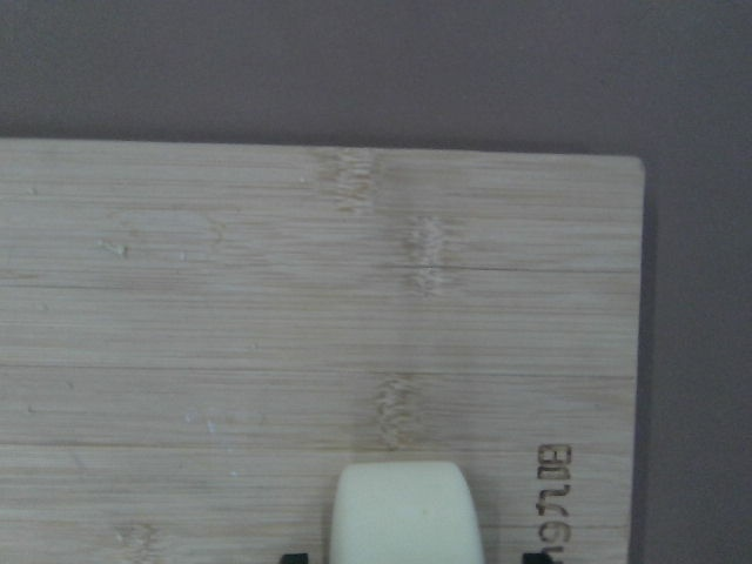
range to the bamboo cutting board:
6.0 inches
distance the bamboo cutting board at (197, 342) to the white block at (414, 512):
2.9 inches
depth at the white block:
5.5 inches
